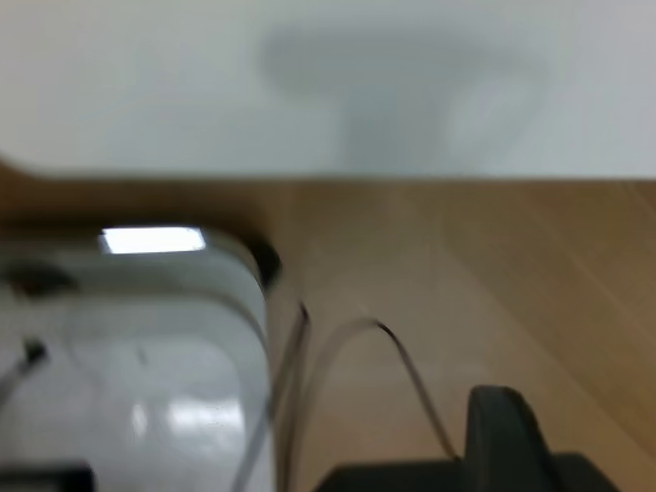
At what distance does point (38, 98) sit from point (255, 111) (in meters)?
0.100

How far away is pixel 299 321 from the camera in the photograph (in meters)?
0.405

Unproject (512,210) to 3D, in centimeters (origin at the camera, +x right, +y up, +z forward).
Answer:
(9.6, 1.9, 40.0)

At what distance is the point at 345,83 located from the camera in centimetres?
36.0

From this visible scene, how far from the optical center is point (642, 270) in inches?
16.64

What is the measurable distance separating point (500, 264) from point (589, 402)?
0.104m

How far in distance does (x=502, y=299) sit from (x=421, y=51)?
14.4cm

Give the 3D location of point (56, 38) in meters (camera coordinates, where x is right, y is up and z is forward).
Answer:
(-0.122, 0.093, 0.339)

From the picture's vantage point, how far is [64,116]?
0.352 m

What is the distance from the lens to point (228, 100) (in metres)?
0.357

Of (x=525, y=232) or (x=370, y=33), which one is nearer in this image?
(x=370, y=33)

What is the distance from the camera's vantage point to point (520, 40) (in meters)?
0.362

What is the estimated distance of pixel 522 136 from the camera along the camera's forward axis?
1.240 feet

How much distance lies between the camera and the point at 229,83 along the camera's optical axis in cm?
35.4

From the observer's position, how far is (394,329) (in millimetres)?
413

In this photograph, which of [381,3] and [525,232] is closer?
[381,3]

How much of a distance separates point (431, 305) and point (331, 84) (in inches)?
5.23

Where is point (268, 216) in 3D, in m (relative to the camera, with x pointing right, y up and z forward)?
(-0.030, 0.015, 0.384)

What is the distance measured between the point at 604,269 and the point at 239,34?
0.760 ft

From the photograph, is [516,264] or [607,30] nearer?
[607,30]

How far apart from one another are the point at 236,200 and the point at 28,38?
12.0 centimetres
